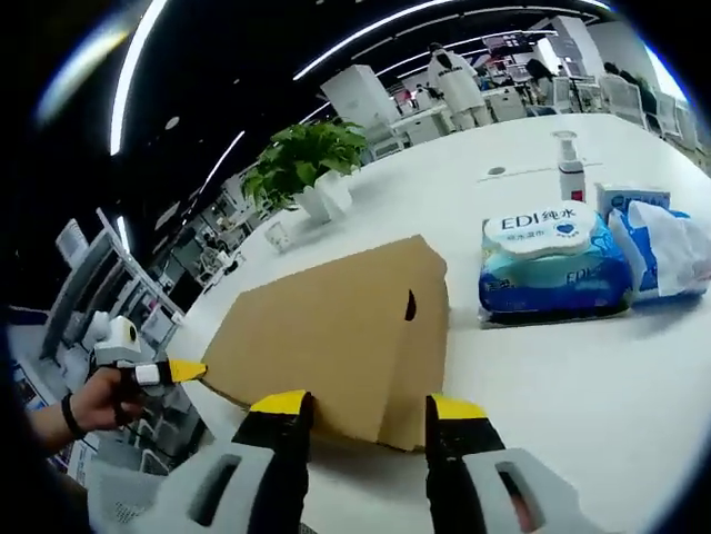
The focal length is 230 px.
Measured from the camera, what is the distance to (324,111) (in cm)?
443.3

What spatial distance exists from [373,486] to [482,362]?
0.137 m

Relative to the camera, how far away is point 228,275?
1.016 m

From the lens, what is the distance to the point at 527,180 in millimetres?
315

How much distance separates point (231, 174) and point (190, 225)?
171.6cm

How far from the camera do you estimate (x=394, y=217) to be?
0.456 metres

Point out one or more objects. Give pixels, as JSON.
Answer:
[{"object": "clear pump bottle", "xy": [571, 172]}]

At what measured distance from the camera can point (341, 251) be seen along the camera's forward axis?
46.6cm

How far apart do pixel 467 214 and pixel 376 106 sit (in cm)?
523.4

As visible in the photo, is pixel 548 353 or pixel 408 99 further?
pixel 408 99

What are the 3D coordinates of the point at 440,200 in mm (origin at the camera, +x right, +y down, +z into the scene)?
(138, -164, 413)

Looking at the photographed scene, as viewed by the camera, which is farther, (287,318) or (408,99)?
(408,99)

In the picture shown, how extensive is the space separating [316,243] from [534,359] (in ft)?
1.779

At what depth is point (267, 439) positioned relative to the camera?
6.5 centimetres

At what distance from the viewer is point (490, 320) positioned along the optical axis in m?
0.195

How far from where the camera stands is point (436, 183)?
0.488m

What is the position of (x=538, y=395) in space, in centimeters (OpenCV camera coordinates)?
(12.5, 8.0, 12.6)

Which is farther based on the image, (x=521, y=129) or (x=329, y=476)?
(x=521, y=129)
